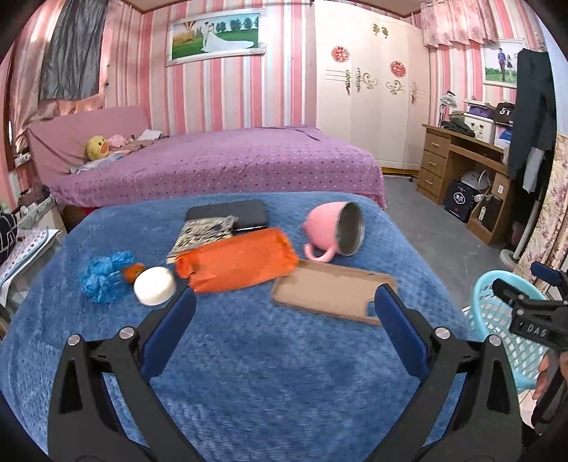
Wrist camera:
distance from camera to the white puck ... 236 mm.
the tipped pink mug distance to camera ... 280 mm.
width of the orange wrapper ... 64 mm.
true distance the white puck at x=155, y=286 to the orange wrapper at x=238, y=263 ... 114 mm.
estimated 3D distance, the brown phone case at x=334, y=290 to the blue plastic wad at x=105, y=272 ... 300 mm.
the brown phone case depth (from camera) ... 254 mm.
